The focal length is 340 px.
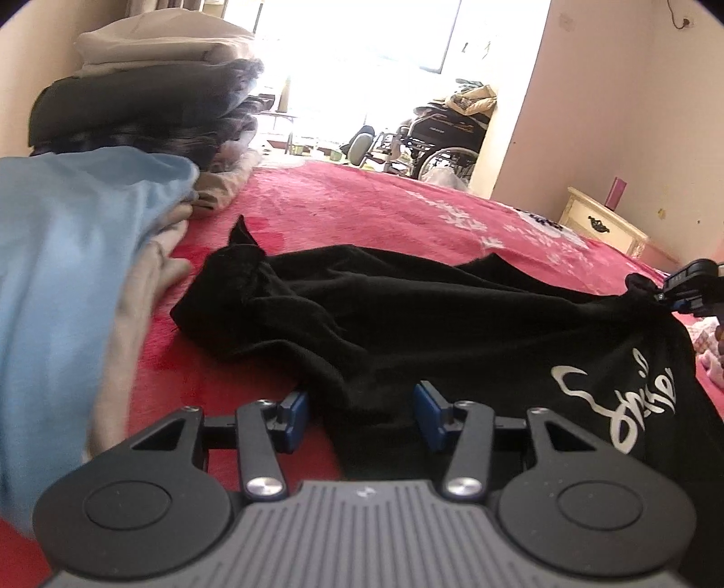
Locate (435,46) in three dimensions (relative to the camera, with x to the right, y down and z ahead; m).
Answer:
(0.679, -2.528, 2.485)

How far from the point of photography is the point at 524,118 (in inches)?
52.63

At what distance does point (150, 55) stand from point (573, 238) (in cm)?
80.2

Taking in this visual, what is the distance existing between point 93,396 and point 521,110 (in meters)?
1.804

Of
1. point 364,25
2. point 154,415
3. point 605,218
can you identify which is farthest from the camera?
point 364,25

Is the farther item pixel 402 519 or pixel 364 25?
pixel 364 25

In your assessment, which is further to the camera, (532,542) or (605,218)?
(605,218)

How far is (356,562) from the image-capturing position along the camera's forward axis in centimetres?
4.1

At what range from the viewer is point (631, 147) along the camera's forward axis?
4.182 feet

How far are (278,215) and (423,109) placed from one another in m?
1.873

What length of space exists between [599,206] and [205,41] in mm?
1551

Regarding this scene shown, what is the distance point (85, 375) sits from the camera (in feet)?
0.222

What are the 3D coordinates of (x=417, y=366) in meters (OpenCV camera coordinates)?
(0.028, 0.032, 0.177)

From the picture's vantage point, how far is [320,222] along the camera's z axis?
0.342m

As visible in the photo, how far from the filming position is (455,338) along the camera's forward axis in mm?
204

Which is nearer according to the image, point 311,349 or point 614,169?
point 311,349

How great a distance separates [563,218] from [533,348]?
1602 millimetres

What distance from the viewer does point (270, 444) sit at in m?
0.076

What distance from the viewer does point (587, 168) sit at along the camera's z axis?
4.582 ft

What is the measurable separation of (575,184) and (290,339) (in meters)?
1.846

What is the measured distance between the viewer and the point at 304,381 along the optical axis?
0.485 feet

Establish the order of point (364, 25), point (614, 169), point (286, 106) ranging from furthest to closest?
point (364, 25), point (286, 106), point (614, 169)

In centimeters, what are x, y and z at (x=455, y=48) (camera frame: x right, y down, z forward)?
(85.7, -246.4, 242.1)
